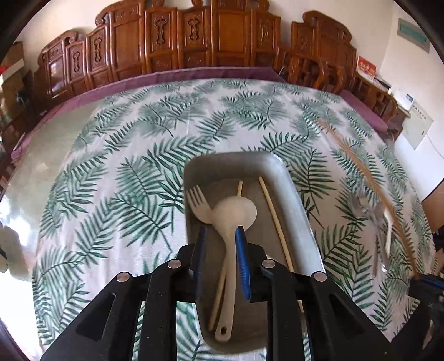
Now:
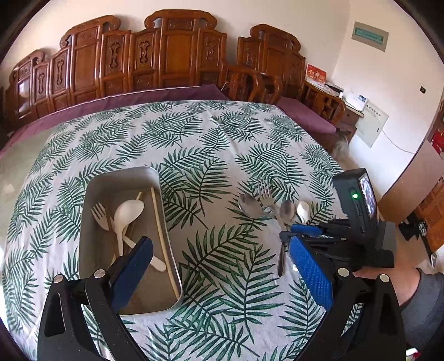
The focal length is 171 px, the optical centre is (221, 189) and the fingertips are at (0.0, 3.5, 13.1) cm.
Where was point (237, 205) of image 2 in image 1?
[343, 203]
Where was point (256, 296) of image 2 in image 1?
[359, 297]
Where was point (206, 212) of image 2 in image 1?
[319, 210]
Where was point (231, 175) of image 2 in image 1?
[331, 169]
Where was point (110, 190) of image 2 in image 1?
[208, 177]
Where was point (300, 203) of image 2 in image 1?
[384, 205]
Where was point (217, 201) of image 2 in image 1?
[326, 197]
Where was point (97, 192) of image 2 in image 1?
[191, 176]
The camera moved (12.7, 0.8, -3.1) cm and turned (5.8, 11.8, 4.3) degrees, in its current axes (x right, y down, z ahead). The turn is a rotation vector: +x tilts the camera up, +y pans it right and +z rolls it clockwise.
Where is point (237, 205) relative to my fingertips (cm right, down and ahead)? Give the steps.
In image 1: (343, 203)
Lens distortion: too large to triangulate
Estimated depth ≈ 29.8 cm
Right of the camera = (x − centre x) × depth / focal length = (237 − 221) × 29.8 / 171 = 2.8 cm
Down from the camera = (y − centre y) × depth / focal length = (205 − 189) × 29.8 / 171 = 2.8 cm
From the fingertips = (right, down, depth) − fingertips = (2.8, 2.8, 29.8) − (0.0, 3.5, 13.1) = (2.8, -0.7, 16.7) cm
Between the fingers? no
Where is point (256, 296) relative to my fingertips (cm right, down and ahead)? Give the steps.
In image 1: (359, 297)
Lens distortion: too large to triangulate
Estimated depth ≈ 19.7 cm
Right of the camera ≈ 4.8 cm
Down from the camera ≈ 14.8 cm
From the fingertips = (right, down, depth) − fingertips = (4.8, 14.8, 19.7) − (0.0, 3.5, 13.1) = (4.8, 11.3, 6.6) cm
Between the fingers? no
